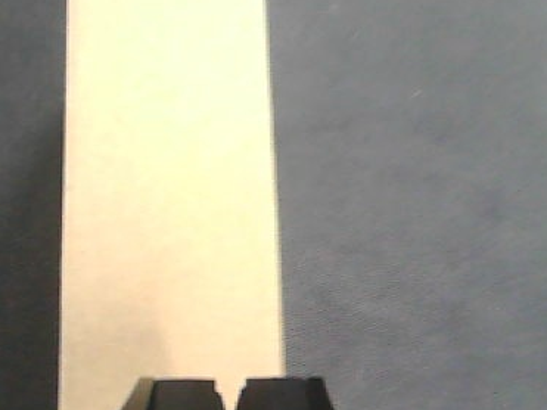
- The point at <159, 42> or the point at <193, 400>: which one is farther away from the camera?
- the point at <159, 42>
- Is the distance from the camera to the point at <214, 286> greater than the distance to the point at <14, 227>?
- no
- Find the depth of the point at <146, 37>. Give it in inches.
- about 8.3 inches
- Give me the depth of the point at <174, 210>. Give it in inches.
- about 7.5 inches
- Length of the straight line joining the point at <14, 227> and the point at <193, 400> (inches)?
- about 9.4 inches
